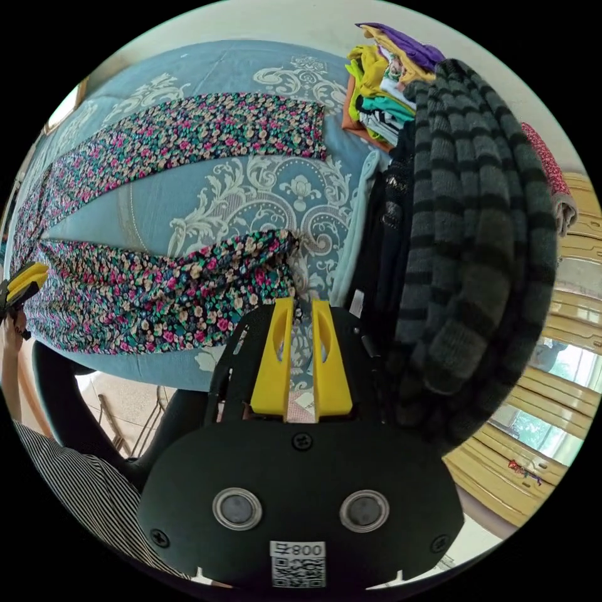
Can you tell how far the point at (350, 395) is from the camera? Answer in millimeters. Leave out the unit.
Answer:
63
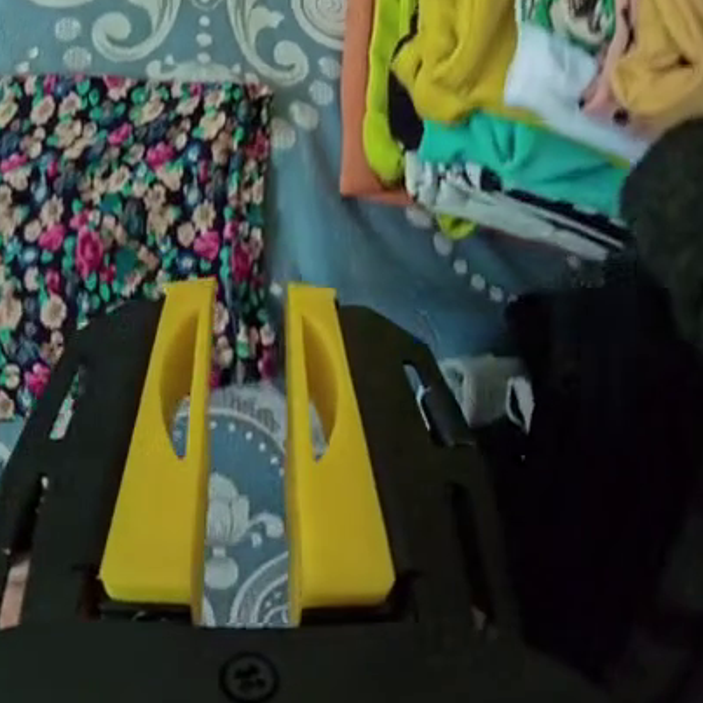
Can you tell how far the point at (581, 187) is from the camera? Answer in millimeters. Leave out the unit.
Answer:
176
